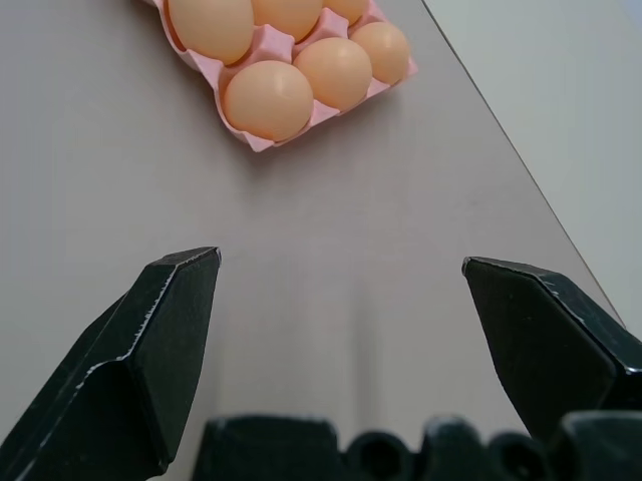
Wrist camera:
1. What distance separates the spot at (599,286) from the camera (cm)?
29.6 cm.
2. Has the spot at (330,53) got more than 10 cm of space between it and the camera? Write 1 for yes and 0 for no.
1
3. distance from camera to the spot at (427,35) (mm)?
318 mm.
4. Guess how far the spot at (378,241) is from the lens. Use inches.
8.6 in.
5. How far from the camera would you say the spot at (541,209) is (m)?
0.300 m.
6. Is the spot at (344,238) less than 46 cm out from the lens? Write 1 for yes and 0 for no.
1
